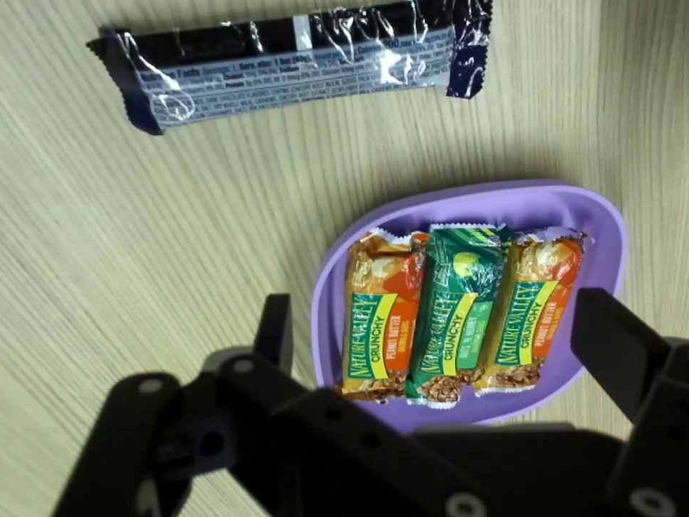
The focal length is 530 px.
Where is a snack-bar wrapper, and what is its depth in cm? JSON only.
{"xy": [385, 255], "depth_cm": 28.0}
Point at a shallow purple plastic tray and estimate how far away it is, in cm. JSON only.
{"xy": [535, 203], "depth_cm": 29.3}
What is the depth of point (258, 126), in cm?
25.1
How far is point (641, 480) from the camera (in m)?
0.074
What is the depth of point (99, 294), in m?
0.291
